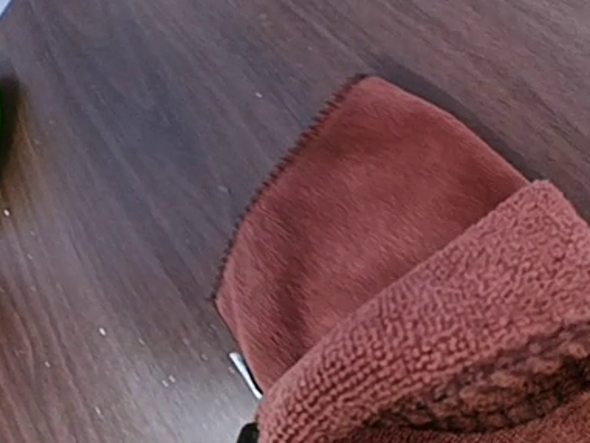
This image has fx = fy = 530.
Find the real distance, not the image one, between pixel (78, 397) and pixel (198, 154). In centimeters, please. roughly 16.7 cm
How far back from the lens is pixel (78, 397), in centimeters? roughly 29.1 cm
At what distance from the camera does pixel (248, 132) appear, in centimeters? roughly 25.5 cm
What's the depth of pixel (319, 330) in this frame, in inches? roughly 8.6 in
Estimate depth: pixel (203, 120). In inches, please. roughly 10.6 in
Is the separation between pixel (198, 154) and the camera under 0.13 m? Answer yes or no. no
